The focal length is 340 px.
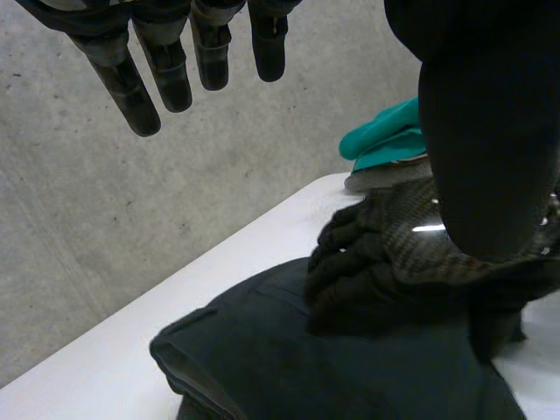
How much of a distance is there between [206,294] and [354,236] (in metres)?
0.366

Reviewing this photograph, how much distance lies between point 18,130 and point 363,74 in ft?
3.211

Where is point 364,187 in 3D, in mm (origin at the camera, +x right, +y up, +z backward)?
(163, 49, -670)

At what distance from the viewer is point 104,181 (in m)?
0.625

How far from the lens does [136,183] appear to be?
26.07 inches

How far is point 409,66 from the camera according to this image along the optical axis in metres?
1.340

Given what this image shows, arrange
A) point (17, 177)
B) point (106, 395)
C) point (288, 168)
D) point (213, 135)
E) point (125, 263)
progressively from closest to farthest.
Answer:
point (106, 395), point (17, 177), point (125, 263), point (213, 135), point (288, 168)

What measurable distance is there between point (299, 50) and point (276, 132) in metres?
0.259

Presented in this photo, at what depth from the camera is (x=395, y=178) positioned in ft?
1.983

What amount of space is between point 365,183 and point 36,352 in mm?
637

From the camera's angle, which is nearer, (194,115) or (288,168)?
(194,115)

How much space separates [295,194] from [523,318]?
67.2 centimetres

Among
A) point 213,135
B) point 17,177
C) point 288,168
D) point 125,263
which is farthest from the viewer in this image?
point 288,168

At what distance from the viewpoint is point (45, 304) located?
0.563m

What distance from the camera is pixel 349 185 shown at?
0.701 metres

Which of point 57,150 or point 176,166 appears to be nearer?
point 57,150

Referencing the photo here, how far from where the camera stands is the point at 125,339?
20.05 inches

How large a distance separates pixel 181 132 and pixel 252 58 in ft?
0.924

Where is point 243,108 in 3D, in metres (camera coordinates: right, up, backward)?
(-0.090, 0.252, -0.830)

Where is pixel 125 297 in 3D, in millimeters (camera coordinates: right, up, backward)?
(-293, -159, -645)

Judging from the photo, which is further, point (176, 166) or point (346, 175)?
point (346, 175)

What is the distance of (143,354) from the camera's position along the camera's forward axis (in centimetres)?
44.4

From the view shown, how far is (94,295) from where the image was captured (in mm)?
610
